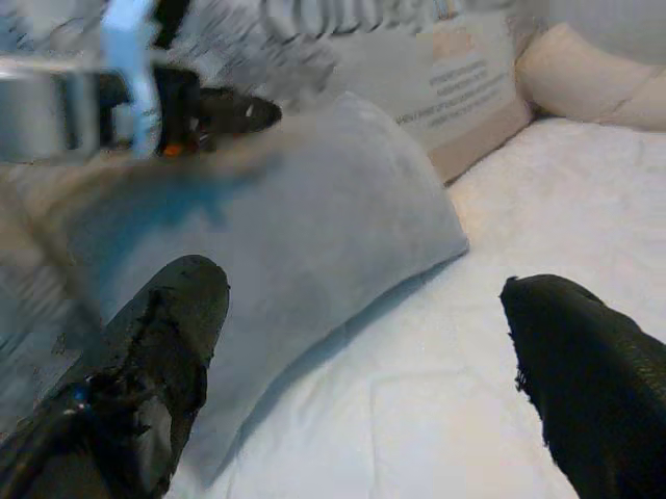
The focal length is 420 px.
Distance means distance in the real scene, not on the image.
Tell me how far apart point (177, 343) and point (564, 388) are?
0.070 m

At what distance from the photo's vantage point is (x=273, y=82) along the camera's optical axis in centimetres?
44.5

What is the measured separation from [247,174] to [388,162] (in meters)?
0.146

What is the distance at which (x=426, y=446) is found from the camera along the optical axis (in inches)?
11.84

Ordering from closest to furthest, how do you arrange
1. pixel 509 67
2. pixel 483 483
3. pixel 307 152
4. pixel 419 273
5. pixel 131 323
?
pixel 131 323
pixel 483 483
pixel 307 152
pixel 419 273
pixel 509 67

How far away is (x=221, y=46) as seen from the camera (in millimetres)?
407

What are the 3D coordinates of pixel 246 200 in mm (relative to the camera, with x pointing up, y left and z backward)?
(37, 69, -337)

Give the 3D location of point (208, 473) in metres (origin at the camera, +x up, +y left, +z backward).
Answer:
(-0.164, 0.089, -0.304)

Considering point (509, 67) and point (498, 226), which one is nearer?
point (498, 226)

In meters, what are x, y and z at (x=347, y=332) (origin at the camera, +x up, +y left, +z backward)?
(-0.083, -0.014, -0.410)

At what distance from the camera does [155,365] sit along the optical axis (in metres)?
0.064

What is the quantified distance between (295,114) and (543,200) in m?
0.416

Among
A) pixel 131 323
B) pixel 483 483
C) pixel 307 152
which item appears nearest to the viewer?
pixel 131 323

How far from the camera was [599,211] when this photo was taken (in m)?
0.606

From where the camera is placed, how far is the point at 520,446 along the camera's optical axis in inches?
11.68

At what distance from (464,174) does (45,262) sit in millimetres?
648

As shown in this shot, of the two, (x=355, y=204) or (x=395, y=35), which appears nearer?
(x=355, y=204)

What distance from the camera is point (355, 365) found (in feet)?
1.222

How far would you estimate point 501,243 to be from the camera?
0.540 m

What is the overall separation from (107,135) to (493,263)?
420 millimetres

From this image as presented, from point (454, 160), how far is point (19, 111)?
0.624m

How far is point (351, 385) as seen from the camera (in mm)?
353

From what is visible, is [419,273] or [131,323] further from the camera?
[419,273]
